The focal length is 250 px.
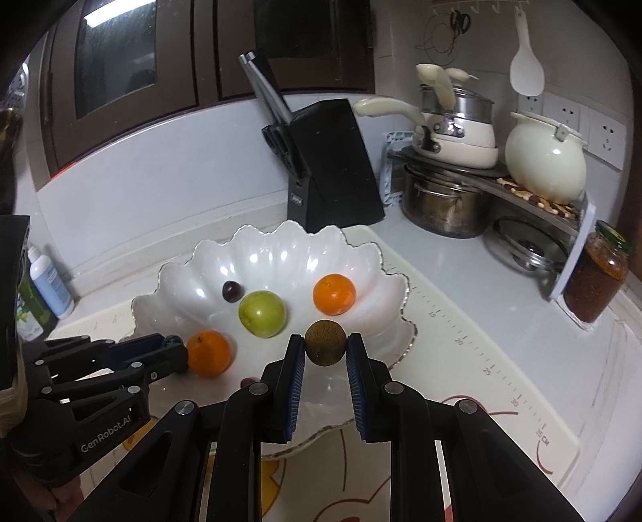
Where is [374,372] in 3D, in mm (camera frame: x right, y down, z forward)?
(19, 36, 87)

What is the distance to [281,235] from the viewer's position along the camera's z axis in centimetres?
32.2

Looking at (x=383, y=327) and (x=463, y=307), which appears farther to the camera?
(x=463, y=307)

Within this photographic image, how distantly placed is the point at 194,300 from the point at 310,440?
234mm

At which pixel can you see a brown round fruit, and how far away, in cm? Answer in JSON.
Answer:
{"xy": [325, 341], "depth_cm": 11.3}

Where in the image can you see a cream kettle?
(543, 160)

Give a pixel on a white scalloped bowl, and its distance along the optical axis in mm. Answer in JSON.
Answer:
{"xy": [361, 261], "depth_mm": 275}

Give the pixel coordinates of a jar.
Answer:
(595,273)

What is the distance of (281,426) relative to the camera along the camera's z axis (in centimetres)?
6.2

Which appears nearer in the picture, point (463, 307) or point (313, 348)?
point (313, 348)

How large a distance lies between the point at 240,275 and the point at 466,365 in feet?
0.969

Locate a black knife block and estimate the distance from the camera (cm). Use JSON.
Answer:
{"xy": [332, 160], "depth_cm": 34.4}

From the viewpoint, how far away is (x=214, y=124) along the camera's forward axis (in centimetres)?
33.2

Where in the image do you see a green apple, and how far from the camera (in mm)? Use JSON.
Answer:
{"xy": [262, 313], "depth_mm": 231}

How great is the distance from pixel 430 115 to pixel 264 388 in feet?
1.503

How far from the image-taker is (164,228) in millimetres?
386

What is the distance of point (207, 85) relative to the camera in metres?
0.326

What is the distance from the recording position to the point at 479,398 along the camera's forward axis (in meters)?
0.185

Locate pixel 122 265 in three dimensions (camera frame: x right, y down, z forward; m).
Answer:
(-0.391, -0.021, 0.360)

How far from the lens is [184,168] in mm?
350

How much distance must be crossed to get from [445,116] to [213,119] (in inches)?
15.40

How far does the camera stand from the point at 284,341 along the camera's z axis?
0.252 meters

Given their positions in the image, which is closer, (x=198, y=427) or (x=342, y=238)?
(x=198, y=427)
